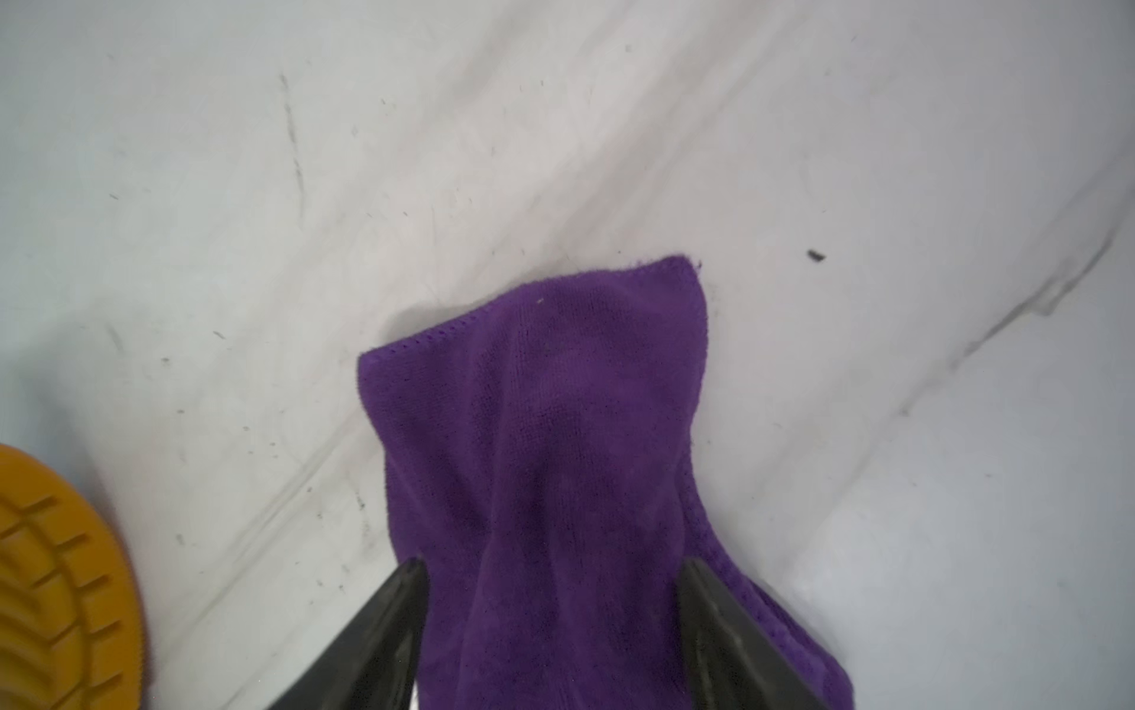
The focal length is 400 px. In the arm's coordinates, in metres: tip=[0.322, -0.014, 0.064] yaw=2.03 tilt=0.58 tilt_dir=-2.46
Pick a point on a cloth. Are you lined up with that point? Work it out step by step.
Cloth: pixel (552, 461)
Spot straight below the gripper: (574, 521)
Gap right in the picture ~ -0.003 m
Gap up in the picture ~ 0.025 m
Picture right, in the arm's axes = (cos(yaw), sin(yaw)) = (cos(2.03), sin(2.03)) = (-0.443, 0.896)
Picture up, in the arm's axes = (-sin(yaw), cos(yaw)) = (-0.896, -0.443)
Move = gap right * picture right + gap up * picture up = -0.003 * (-0.443, 0.896) + 0.025 * (-0.896, -0.443) = (-0.021, -0.014) m
Goal = tip + move = (0.322, -0.014) + (-0.021, -0.014) = (0.301, -0.028) m
Distance to move = sqrt((-0.021)**2 + (-0.014)**2) = 0.025 m
Lined up (within 0.02 m)? 0.025 >= 0.02, so no
